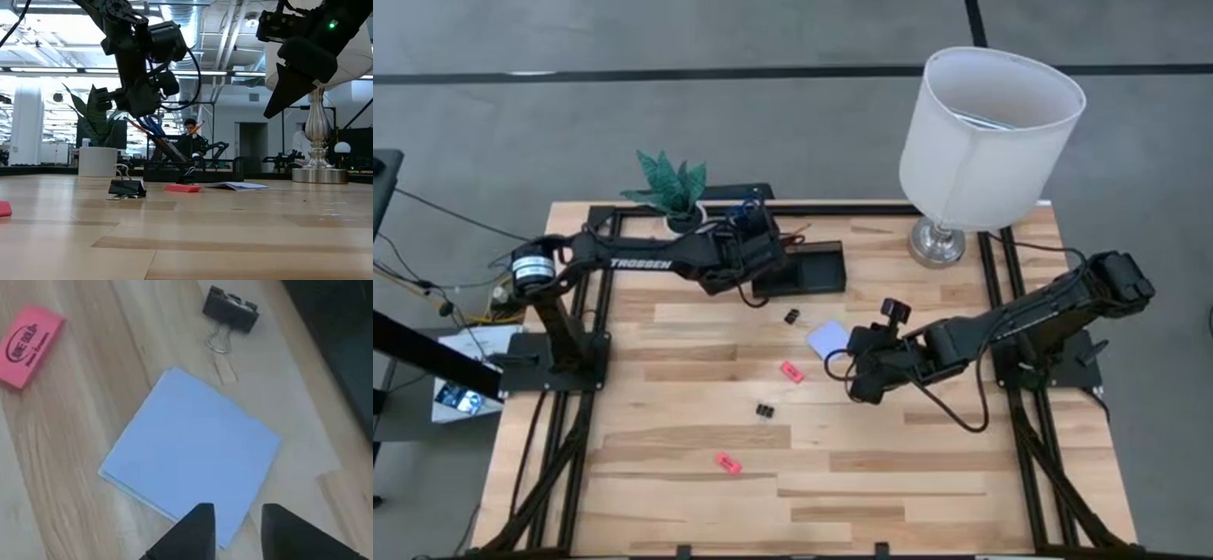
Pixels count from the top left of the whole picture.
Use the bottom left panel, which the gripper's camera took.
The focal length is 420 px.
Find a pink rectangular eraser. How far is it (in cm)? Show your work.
Location: (24, 344)
Edges: (7, 335), (42, 356)
Apparent size = sqrt((42 - 7)^2 + (356 - 335)^2) = 41 px
True size: about 2.0 cm
Distance = focal length * true size / apparent size = 420 * 2.0 / 41 = 20.5 cm
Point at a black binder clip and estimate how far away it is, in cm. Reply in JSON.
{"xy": [229, 307], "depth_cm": 25.2}
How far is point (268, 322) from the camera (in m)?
0.27
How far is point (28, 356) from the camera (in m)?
0.21
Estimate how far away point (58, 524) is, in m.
0.20
